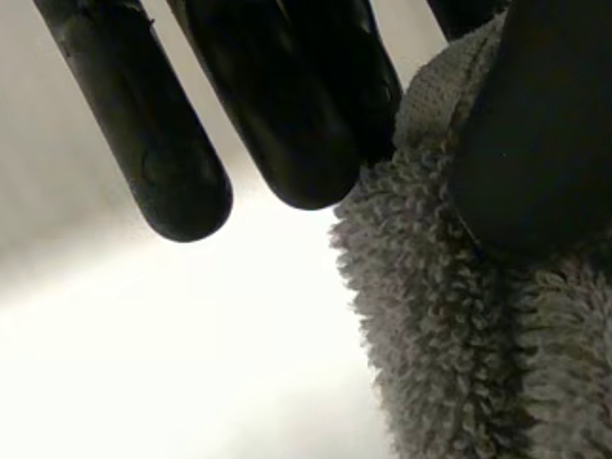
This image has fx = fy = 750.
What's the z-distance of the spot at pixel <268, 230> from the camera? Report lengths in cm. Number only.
51.9
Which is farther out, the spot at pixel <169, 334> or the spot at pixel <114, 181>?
spot at pixel <114, 181>
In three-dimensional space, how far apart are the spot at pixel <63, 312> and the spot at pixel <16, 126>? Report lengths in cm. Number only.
13.8
